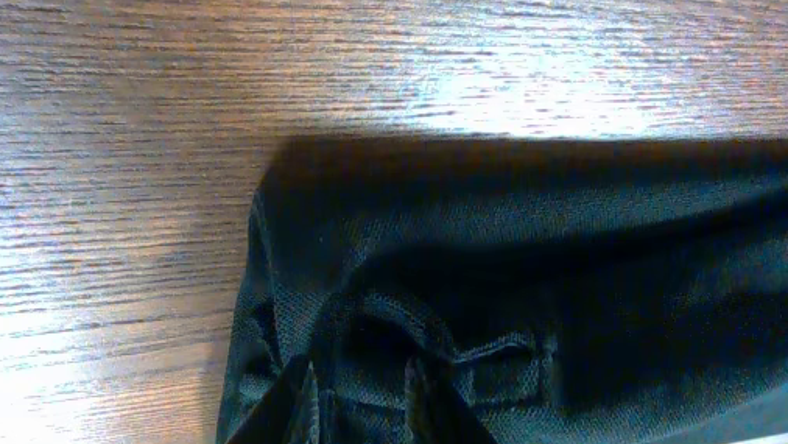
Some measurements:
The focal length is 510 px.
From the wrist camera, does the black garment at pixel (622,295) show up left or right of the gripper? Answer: right
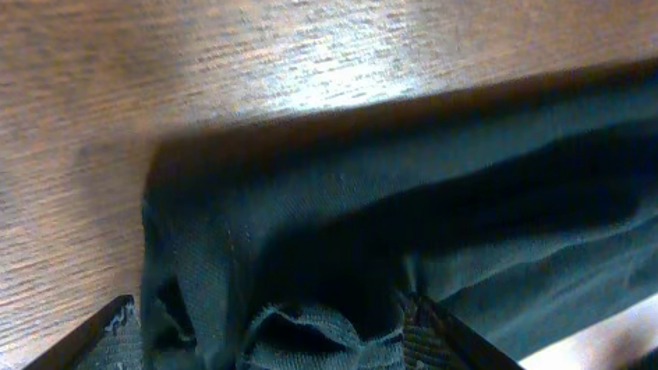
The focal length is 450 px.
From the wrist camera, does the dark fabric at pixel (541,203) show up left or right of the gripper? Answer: right
